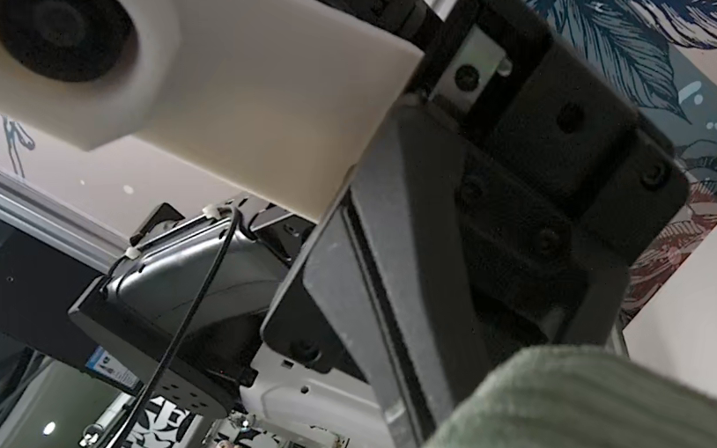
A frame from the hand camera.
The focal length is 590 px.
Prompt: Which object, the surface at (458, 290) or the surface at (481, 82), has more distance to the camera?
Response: the surface at (481, 82)

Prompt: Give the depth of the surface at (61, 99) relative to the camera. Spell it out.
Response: one hundred thirty-four millimetres

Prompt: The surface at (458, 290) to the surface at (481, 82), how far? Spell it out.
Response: fifty-nine millimetres

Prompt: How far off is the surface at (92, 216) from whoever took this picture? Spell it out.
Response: nine hundred thirteen millimetres

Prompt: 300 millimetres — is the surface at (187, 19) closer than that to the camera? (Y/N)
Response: Y

